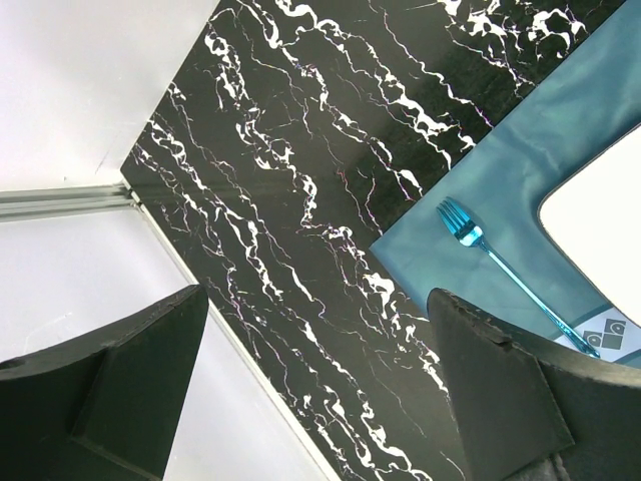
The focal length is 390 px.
How far off is pixel (224, 73) from pixel (222, 407)?
[A] 9.3 inches [B] 6.6 inches [C] 18.5 inches [D] 13.1 inches
=> [C] 18.5 inches
In the actual world, pixel (332, 228) is how far from pixel (40, 424)?
[A] 11.1 inches [B] 16.9 inches
=> [B] 16.9 inches
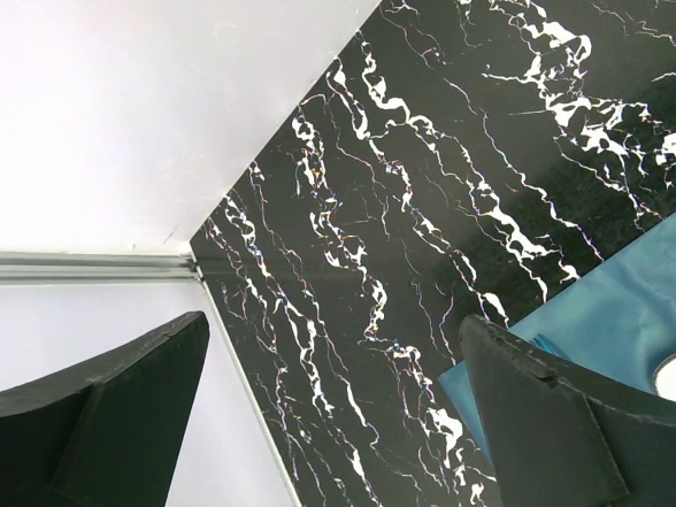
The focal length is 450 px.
How far off is pixel (546, 169) from pixel (84, 306)?
[A] 22.3 inches [B] 42.1 inches [C] 6.3 inches [D] 11.8 inches
=> [A] 22.3 inches
In the actual world, pixel (182, 292) is how far from pixel (528, 221)?
[A] 20.8 inches [B] 45.5 inches
=> [A] 20.8 inches
